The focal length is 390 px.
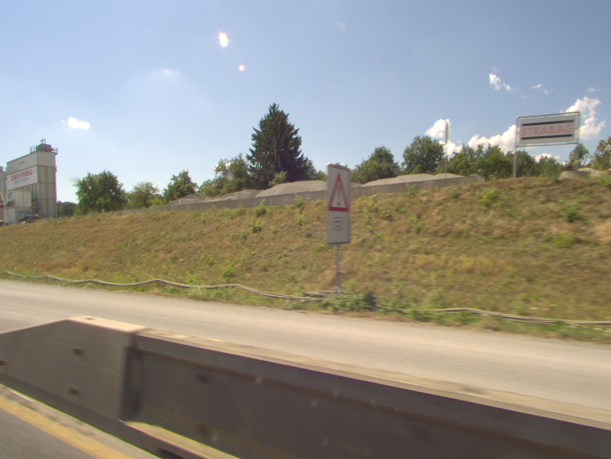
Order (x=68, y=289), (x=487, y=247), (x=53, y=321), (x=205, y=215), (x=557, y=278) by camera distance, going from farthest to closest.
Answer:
(x=205, y=215)
(x=68, y=289)
(x=487, y=247)
(x=557, y=278)
(x=53, y=321)

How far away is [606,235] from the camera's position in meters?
10.7

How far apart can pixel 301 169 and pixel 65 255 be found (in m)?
57.3

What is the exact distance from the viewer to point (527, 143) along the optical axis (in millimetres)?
15968

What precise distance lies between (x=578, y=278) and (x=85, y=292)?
14.0 meters

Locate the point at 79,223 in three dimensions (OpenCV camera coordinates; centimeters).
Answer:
(-1641, -44, 2916)

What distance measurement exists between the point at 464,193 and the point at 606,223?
465 centimetres

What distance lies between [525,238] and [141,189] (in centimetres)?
7917

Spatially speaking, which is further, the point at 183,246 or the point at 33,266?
the point at 33,266

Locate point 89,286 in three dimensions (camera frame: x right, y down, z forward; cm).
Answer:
(-803, 203, 1486)

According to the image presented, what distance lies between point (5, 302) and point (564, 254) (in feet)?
49.0

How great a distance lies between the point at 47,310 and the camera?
9.16 meters

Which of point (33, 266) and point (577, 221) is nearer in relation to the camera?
point (577, 221)

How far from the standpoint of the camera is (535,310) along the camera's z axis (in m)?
8.83

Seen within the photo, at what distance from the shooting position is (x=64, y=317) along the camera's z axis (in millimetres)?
8345

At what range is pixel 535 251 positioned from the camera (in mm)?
11048

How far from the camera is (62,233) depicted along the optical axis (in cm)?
2826

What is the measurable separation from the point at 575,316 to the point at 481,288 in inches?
91.5

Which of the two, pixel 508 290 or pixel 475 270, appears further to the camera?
pixel 475 270

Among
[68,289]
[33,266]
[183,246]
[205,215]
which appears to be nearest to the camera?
[68,289]

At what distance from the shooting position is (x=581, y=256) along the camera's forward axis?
1034cm

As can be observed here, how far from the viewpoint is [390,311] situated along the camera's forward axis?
8.59 meters

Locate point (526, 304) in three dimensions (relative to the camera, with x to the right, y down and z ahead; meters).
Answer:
(5.20, 1.68, 9.07)
